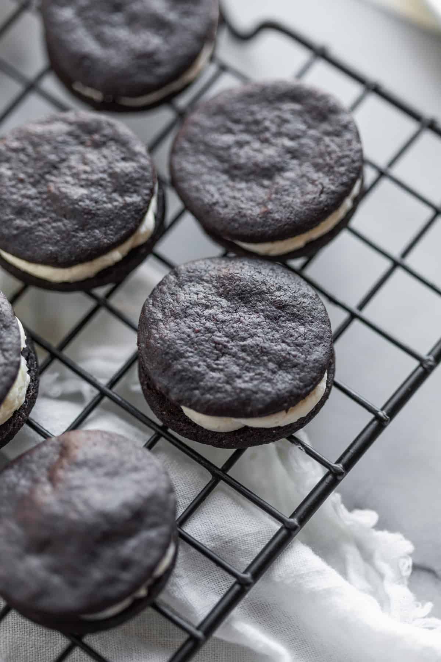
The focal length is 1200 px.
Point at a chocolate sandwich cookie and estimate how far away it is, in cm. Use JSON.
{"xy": [235, 351], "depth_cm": 33.4}
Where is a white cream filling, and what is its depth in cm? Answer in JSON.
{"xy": [260, 421], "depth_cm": 33.2}
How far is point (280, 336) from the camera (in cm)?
33.7
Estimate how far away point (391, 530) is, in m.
0.37
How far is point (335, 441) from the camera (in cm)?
37.4
